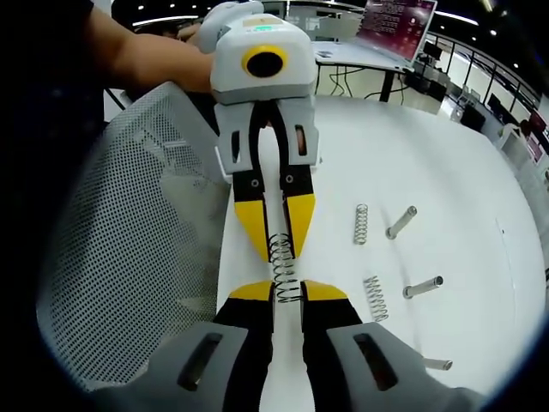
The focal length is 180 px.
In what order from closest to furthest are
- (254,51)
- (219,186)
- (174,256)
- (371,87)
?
1. (254,51)
2. (174,256)
3. (219,186)
4. (371,87)

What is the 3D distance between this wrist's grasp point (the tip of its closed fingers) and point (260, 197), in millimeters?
69

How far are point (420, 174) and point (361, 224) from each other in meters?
0.185

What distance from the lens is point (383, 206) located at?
0.226 meters

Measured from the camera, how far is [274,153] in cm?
29.7

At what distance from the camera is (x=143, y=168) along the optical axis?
16.1 cm

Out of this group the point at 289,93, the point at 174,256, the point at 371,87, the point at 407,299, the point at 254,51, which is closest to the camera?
the point at 254,51

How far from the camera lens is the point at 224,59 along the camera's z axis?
0.268 ft

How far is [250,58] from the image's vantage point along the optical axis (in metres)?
0.080

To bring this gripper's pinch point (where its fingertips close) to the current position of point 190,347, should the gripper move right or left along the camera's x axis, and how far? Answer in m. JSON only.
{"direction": "left", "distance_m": 0.036}

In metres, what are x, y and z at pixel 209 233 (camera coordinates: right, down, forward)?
(-0.112, 0.046, 0.269)

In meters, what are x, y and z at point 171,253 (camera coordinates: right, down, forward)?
(-0.137, 0.062, 0.191)

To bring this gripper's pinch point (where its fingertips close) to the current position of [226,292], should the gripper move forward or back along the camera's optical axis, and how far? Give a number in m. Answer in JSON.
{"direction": "forward", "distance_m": 0.048}

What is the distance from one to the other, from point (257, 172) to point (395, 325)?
211 mm

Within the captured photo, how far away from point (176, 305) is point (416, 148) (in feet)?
1.682

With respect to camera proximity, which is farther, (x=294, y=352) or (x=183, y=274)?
(x=183, y=274)

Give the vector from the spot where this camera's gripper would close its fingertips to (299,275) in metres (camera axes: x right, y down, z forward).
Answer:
(0.016, 0.013, 0.055)

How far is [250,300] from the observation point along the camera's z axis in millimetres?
82

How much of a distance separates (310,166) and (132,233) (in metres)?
0.190

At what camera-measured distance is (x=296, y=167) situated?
0.134 meters

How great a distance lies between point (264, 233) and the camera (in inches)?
5.15

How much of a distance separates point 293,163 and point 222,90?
76 millimetres

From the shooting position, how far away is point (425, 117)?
0.416 metres

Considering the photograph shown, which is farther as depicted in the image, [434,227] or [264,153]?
[264,153]

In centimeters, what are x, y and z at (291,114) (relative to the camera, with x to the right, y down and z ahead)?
(0.8, -7.1, 13.2)

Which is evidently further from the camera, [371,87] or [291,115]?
[371,87]

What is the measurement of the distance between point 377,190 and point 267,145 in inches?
7.86
